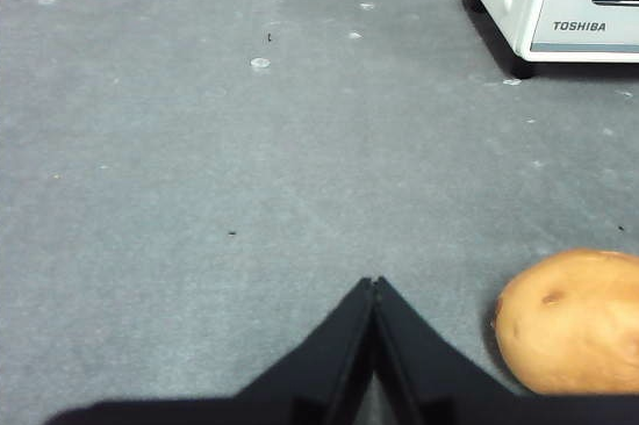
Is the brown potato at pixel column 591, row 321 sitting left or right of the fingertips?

right

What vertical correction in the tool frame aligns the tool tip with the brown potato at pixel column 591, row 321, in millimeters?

39 down

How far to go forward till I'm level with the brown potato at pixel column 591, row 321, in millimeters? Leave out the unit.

54

